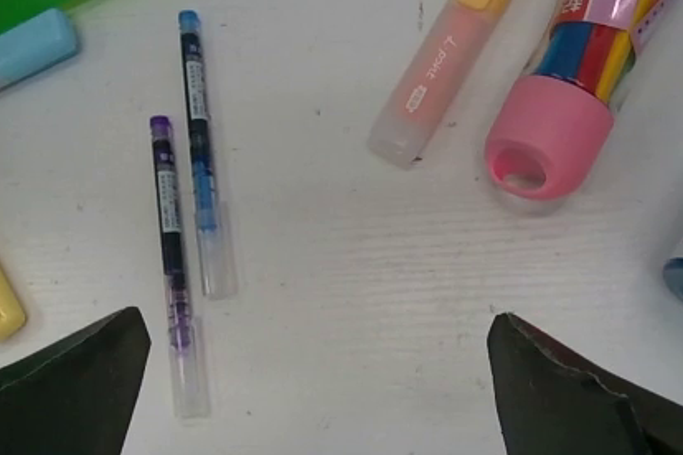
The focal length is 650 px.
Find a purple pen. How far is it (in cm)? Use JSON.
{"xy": [183, 328], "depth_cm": 29.0}
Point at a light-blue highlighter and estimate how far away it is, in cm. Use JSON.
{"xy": [40, 42], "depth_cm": 31.8}
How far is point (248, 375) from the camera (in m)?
0.288
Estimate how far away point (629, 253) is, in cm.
26.6
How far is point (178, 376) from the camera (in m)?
0.291
